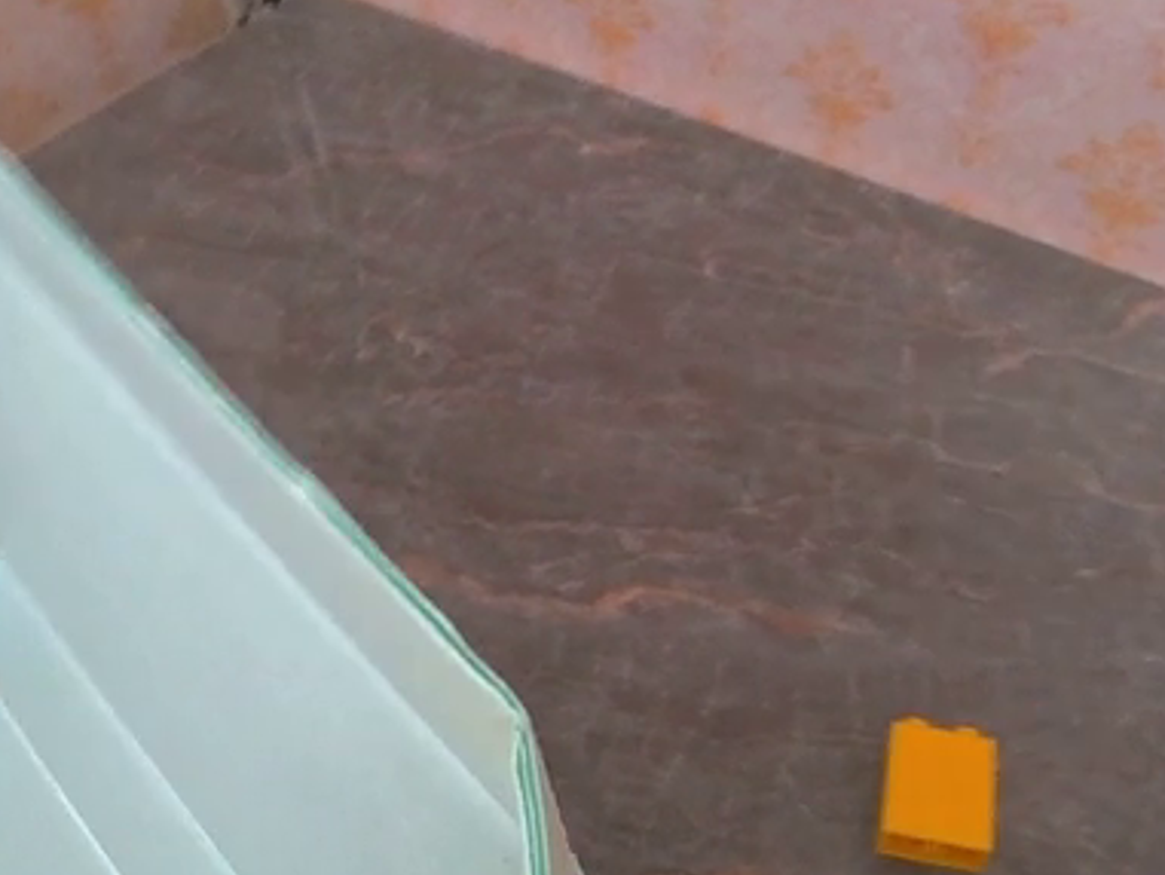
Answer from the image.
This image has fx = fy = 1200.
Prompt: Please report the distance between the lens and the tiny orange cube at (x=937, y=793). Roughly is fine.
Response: 36cm

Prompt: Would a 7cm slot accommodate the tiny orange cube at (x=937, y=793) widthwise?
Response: Yes

